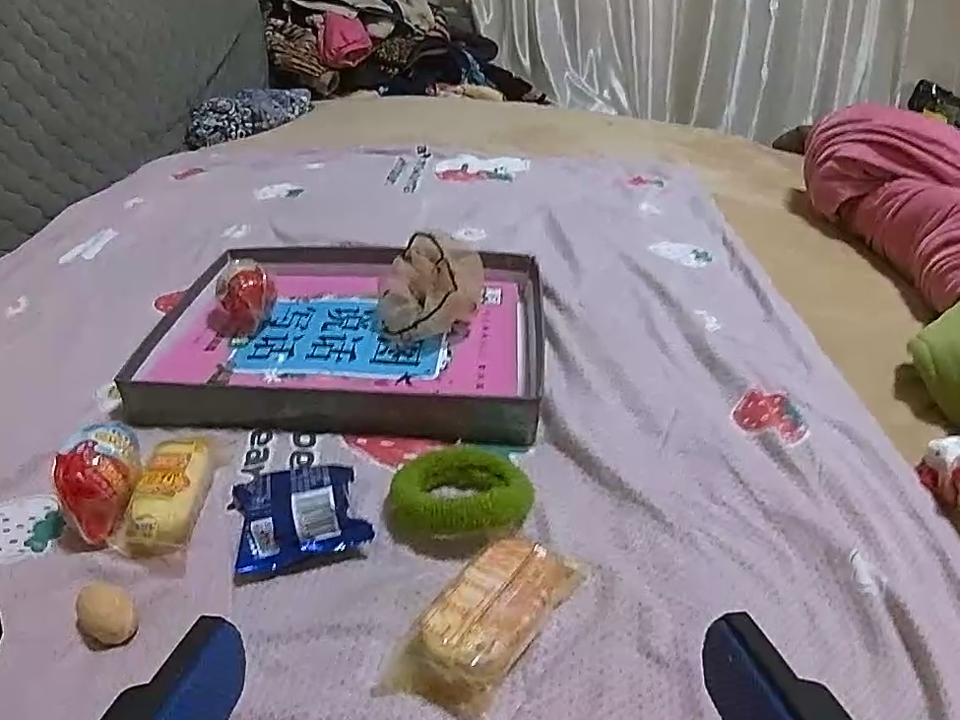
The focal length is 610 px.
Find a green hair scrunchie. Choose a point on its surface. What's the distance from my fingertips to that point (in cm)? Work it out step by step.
Where the fingertips would meet: pixel (482, 618), depth ≈ 12.9 cm
Green hair scrunchie: pixel (496, 493), depth ≈ 30.3 cm
Ahead = object depth - fingertip depth = 30.3 - 12.9 = 17.4 cm
Right of the fingertips ≈ 0.8 cm
Down from the fingertips ≈ -1.5 cm
Straight-line distance = √(ahead² + right² + down²) = √(17.4² + 0.8² + (-1.5)²) = 17.5 cm
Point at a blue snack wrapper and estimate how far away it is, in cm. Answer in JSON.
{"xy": [299, 520], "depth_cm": 28.9}
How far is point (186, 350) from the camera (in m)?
0.458
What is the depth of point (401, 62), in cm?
165.2
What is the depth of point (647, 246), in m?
0.644
